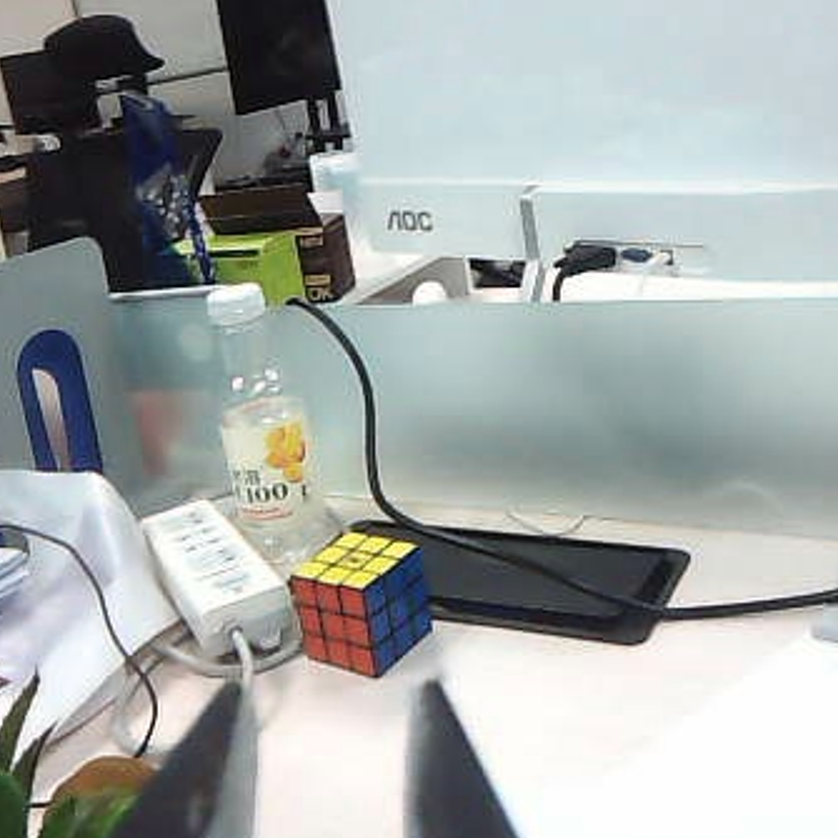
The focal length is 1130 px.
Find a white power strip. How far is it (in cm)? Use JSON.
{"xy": [211, 576], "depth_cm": 73.9}
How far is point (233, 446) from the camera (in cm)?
83.0
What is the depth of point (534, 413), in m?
0.838
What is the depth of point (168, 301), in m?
0.960
